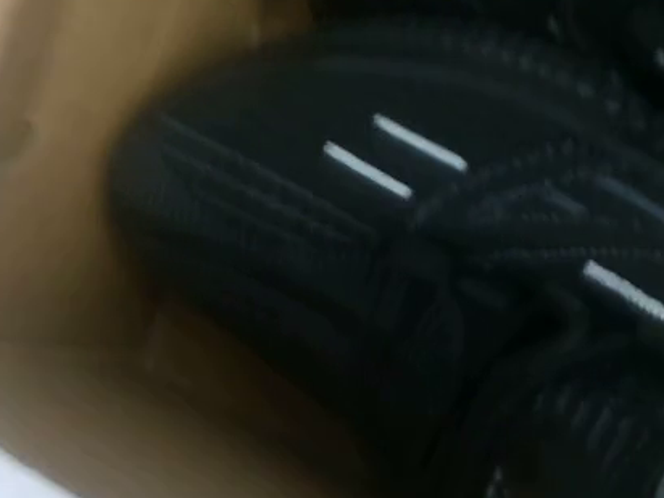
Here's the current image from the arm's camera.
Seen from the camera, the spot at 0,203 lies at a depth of 239 millimetres.
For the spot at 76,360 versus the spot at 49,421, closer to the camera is the spot at 49,421.
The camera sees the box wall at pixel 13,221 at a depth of 245 millimetres.
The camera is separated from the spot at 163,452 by 241 millimetres.
